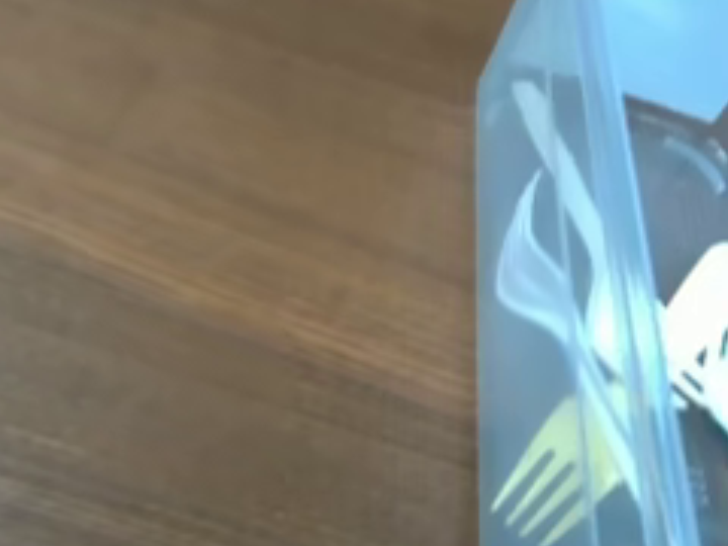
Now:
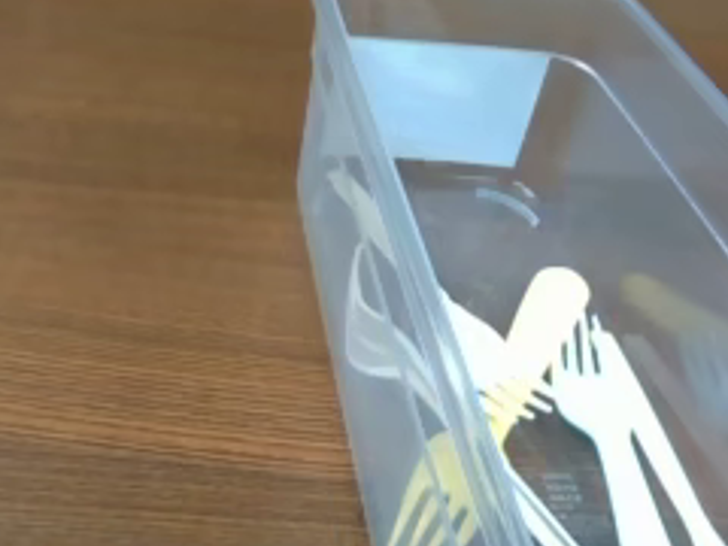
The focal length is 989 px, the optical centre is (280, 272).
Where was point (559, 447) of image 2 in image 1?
[695, 439]
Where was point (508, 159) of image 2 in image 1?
[709, 113]
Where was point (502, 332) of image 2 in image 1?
[663, 300]
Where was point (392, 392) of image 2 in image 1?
[541, 340]
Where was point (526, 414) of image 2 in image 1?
[671, 395]
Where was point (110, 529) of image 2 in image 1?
[215, 408]
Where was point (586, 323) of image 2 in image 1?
out of view
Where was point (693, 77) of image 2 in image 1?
out of view
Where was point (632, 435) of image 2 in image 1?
out of view
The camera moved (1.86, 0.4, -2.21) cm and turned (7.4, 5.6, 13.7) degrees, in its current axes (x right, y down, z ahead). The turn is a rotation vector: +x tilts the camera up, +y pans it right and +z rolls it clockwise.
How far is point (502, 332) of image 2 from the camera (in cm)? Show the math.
Same point in image 1: (663, 300)
Lens distortion: small
Without the rotation = (663, 300) rotated by (-7.4, -5.6, -13.7) degrees = (569, 346)
Shift in x = 569 - 502 = 67 px
Pixels from centre = 569 - 280 = 289 px
Depth = (focal length * move right - pixels from centre * move ahead) / shift = (989 * 1.86 - 289 * (-2.21)) / 67 = (1839.54 - (-638.69)) / 67 = 2478.23 / 67 = 37.0 cm
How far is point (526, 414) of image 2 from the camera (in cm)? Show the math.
Same point in image 1: (671, 395)
Lens distortion: small
Without the rotation = (671, 395) rotated by (-7.4, -5.6, -13.7) degrees = (602, 435)
Shift in x = 602 - 526 = 76 px
Pixels from centre = 602 - 280 = 322 px
Depth = (focal length * move right - pixels from centre * move ahead) / shift = (989 * 1.86 - 322 * (-2.21)) / 76 = (1839.54 - (-711.62)) / 76 = 2551.16 / 76 = 33.6 cm
